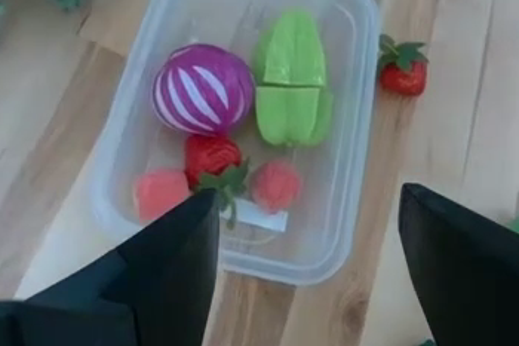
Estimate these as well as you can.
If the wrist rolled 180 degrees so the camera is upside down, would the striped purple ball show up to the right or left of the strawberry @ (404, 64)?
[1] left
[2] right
[2]

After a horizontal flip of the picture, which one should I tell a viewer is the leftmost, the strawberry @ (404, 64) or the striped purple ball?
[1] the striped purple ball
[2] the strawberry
[2]

